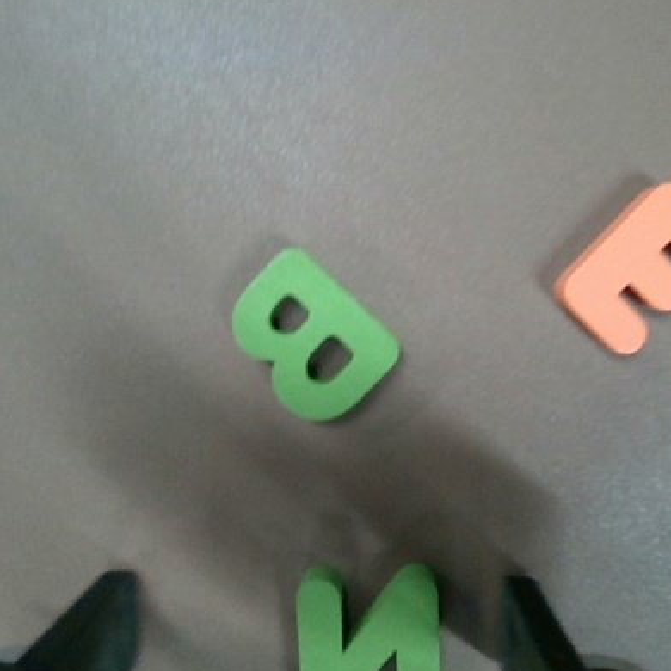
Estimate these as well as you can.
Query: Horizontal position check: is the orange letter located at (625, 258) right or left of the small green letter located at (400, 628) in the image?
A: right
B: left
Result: A
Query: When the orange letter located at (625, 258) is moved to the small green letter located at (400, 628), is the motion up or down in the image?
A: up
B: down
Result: B
